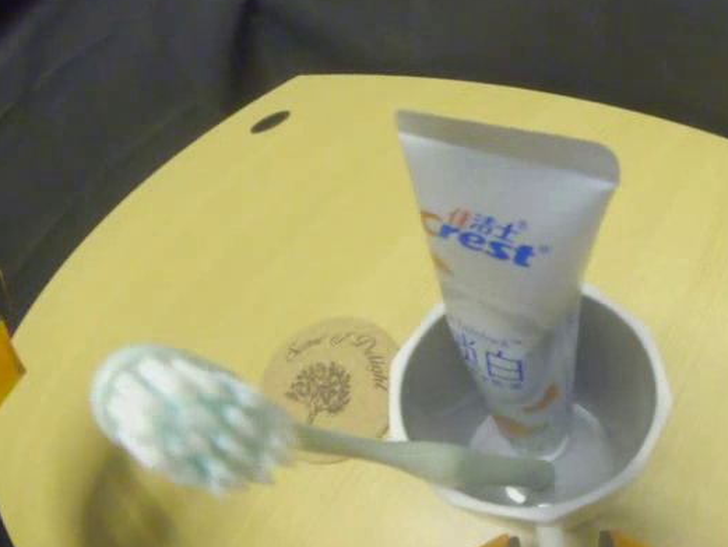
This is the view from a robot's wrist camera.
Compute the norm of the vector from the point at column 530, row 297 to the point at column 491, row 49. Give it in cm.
I get 54 centimeters.

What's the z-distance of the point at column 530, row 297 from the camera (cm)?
I'd say 10 centimeters.

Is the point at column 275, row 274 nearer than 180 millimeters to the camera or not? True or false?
False

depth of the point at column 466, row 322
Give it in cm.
It's roughly 11 centimeters from the lens.

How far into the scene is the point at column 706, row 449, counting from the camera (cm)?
The camera is 15 centimeters from the point at column 706, row 449.

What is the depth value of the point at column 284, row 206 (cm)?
Roughly 42 centimeters from the viewpoint.

